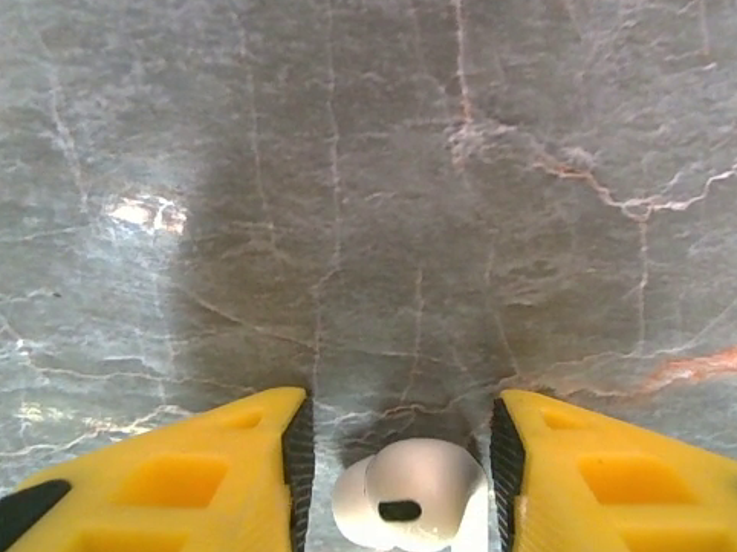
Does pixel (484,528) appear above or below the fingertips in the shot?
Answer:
below
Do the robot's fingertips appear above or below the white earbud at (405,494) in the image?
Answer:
above
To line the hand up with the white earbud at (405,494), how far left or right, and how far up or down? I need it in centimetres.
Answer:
left by 0.0 centimeters, then down by 0.5 centimeters
